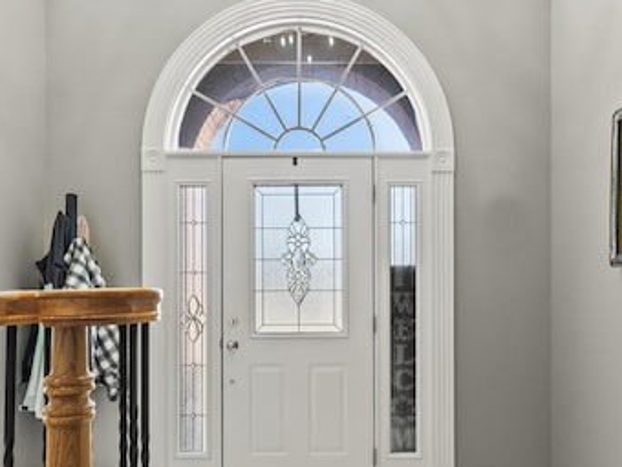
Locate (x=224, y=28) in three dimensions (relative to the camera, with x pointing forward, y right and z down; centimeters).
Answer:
(376, -46, -110)

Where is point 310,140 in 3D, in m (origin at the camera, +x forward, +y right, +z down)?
(3.80, 0.00, -0.51)

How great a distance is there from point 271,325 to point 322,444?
713 millimetres

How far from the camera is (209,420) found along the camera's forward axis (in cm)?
367

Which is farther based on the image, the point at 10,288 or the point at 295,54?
the point at 295,54

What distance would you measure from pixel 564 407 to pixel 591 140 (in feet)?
4.41

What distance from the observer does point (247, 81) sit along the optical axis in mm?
3849

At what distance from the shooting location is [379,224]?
12.2ft

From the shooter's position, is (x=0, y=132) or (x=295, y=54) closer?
(x=0, y=132)

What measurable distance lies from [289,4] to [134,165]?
1.21m

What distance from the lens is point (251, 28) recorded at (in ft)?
12.5

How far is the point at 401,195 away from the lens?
373 cm

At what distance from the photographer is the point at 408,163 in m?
3.73

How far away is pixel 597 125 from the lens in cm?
304

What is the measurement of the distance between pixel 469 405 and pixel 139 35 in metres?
2.67

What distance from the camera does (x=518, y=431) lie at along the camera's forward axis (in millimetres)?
3559

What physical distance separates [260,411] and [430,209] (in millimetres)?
1441

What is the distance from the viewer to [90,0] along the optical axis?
3775 mm

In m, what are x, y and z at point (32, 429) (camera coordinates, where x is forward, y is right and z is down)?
(3.44, -1.42, 1.00)

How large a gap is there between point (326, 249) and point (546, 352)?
4.31 ft
